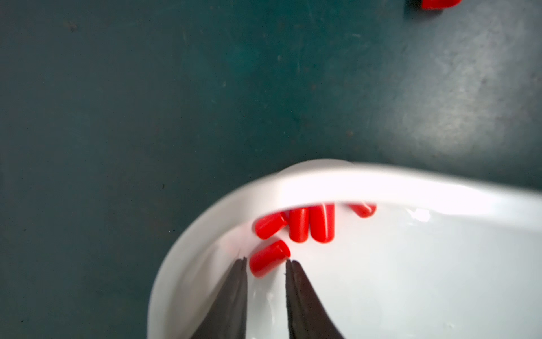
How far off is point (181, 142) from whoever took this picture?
106 mm
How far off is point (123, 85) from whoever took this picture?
105 mm
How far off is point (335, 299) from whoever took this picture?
108 mm
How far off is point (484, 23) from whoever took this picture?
74 mm
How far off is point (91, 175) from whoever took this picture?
121 mm
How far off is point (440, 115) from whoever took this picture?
83 mm
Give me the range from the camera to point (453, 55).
78 mm
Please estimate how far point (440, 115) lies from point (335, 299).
102 mm
